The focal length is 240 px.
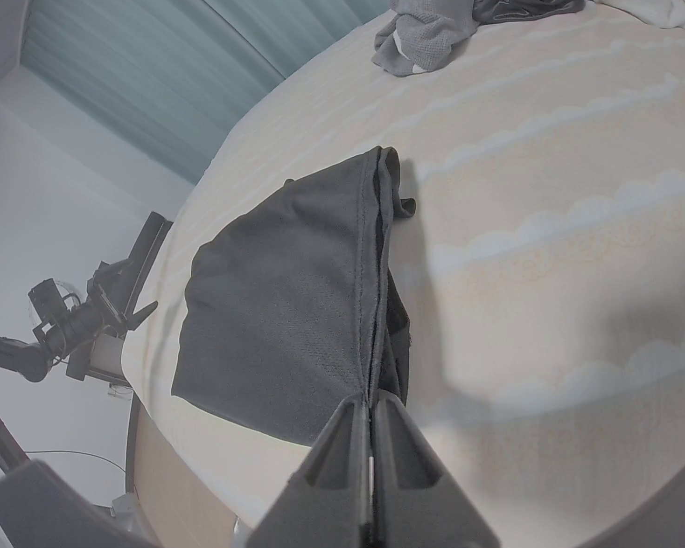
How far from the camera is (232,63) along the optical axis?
1154mm

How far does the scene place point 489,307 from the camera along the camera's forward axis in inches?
3.96

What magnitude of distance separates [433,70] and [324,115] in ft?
0.598

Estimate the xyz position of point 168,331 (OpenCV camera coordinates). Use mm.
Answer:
(-324, 106, 392)

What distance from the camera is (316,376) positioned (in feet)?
0.437

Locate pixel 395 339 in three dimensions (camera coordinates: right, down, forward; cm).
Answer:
(2.6, 3.2, 11.4)

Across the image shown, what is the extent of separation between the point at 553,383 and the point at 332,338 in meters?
0.109

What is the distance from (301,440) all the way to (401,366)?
0.078 meters

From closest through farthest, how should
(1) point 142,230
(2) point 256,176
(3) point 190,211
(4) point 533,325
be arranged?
(4) point 533,325, (2) point 256,176, (3) point 190,211, (1) point 142,230

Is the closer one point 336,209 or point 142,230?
point 336,209

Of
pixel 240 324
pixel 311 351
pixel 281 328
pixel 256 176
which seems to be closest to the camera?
pixel 311 351

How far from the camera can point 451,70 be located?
194 mm

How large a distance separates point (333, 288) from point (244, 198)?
320 millimetres

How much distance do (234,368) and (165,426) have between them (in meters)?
0.241

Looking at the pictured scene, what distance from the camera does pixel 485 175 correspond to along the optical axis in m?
0.128

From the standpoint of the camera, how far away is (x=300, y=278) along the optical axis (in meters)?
0.170

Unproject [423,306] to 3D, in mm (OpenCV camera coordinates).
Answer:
(43, 17, 123)

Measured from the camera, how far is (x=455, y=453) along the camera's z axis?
0.083m

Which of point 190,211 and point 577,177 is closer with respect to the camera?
point 577,177

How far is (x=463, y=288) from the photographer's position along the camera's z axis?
112mm

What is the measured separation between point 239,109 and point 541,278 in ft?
6.542

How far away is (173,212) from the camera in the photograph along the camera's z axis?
2154mm
